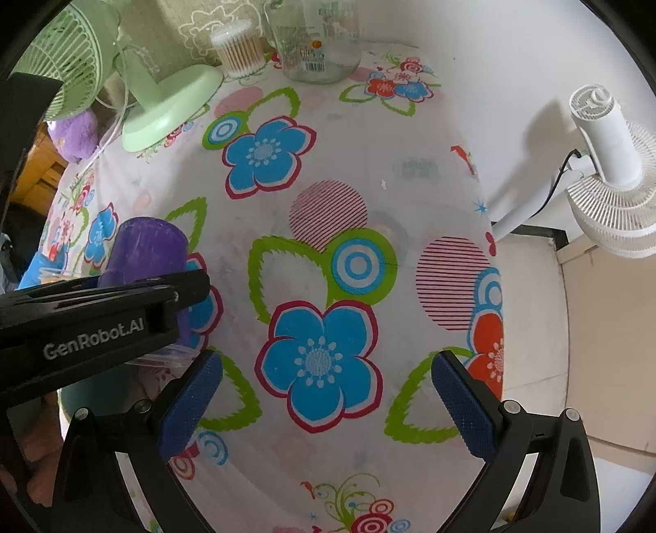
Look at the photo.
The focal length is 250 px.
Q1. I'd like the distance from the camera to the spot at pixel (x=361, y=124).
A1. 19 centimetres.

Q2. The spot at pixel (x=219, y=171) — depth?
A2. 20 centimetres.

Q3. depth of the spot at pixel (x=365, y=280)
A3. 16 centimetres.

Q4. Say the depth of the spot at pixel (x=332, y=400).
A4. 14 centimetres.

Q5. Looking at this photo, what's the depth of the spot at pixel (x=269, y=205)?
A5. 18 centimetres.

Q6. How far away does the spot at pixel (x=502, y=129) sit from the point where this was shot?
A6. 36 centimetres.

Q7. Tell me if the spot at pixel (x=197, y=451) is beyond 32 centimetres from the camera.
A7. No.

